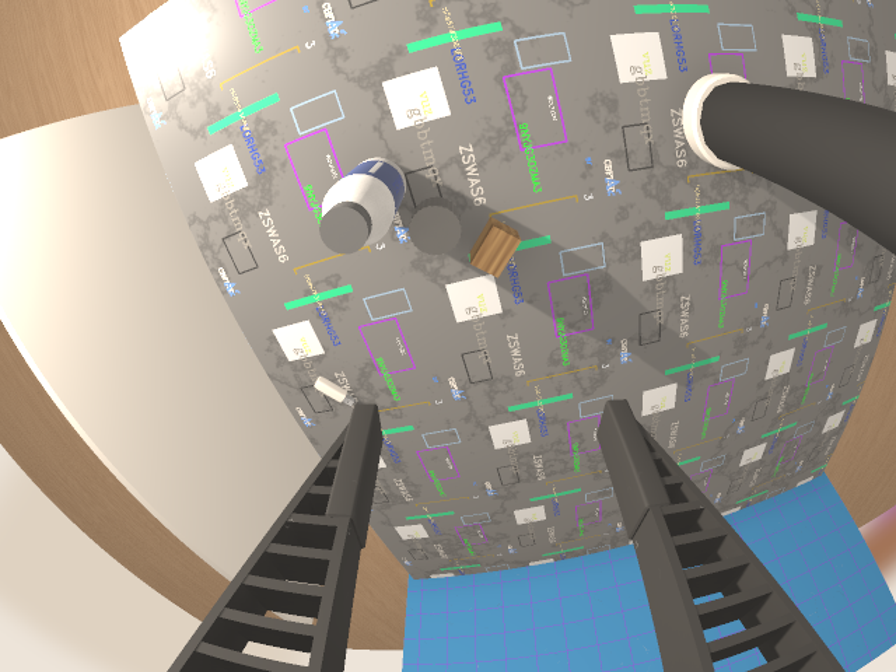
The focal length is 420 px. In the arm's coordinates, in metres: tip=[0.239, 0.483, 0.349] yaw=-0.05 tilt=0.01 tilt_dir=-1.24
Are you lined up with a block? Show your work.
Block: at (494, 247)
Spot straight below the gripper: (466, 193)
Offset right in the image: about 0.023 m
Offset up in the image: about -0.040 m
Image right, in the arm's axes = (cos(yaw), sin(yaw)) = (cos(-0.05), sin(-0.05)) = (0.999, -0.050)
Image up, in the arm's axes = (-sin(yaw), cos(yaw)) = (0.050, 0.999)
Move = offset right * image right + offset up * image up = 0.023 * (0.999, -0.050) + (-0.040) * (0.050, 0.999) = (0.021, -0.041) m
Target = tip + move = (0.239, 0.483) + (0.021, -0.041) = (0.260, 0.442) m
Distance to move = sqrt(0.021^2 + (-0.041)^2) = 0.046 m
Lined up (within 0.02 m)? 0.046 >= 0.02, so no
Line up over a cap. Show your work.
Cap: at (436, 226)
Spot straight below the gripper: (466, 193)
Offset right in the image: about -0.025 m
Offset up in the image: about -0.020 m
Image right, in the arm's axes = (cos(yaw), sin(yaw)) = (cos(-0.05), sin(-0.05)) = (0.999, -0.050)
Image up, in the arm's axes = (-sin(yaw), cos(yaw)) = (0.050, 0.999)
Move = offset right * image right + offset up * image up = -0.025 * (0.999, -0.050) + (-0.020) * (0.050, 0.999) = (-0.026, -0.019) m
Target = tip + move = (0.239, 0.483) + (-0.026, -0.019) = (0.213, 0.464) m
Distance to move = sqrt((-0.026)^2 + (-0.019)^2) = 0.032 m
Already lined up (within 0.02 m)? 0.032 >= 0.02, so no
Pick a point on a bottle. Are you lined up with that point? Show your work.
Bottle: at (361, 206)
Spot straight below the gripper: (466, 193)
Offset right in the image: about -0.066 m
Offset up in the image: about 0.020 m, ignoring height (the point only appears below the landing spot because of the viewpoint)
Image right, in the arm's axes = (cos(yaw), sin(yaw)) = (cos(-0.05), sin(-0.05)) = (0.999, -0.050)
Image up, in the arm's axes = (-sin(yaw), cos(yaw)) = (0.050, 0.999)
Move = offset right * image right + offset up * image up = -0.066 * (0.999, -0.050) + 0.020 * (0.050, 0.999) = (-0.065, 0.023) m
Target = tip + move = (0.239, 0.483) + (-0.065, 0.023) = (0.174, 0.506) m
Distance to move = sqrt((-0.065)^2 + 0.023^2) = 0.069 m
Lined up (within 0.02 m)? 0.069 >= 0.02, so no
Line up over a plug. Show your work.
Plug: at (333, 391)
Spot straight below the gripper: (466, 193)
Offset right in the image: about -0.146 m
Offset up in the image: about -0.210 m
Image right, in the arm's axes = (cos(yaw), sin(yaw)) = (cos(-0.05), sin(-0.05)) = (0.999, -0.050)
Image up, in the arm's axes = (-sin(yaw), cos(yaw)) = (0.050, 0.999)
Move = offset right * image right + offset up * image up = -0.146 * (0.999, -0.050) + (-0.210) * (0.050, 0.999) = (-0.156, -0.202) m
Target = tip + move = (0.239, 0.483) + (-0.156, -0.202) = (0.083, 0.281) m
Distance to move = sqrt((-0.156)^2 + (-0.202)^2) = 0.255 m
Already lined up (within 0.02 m)? 0.255 >= 0.02, so no
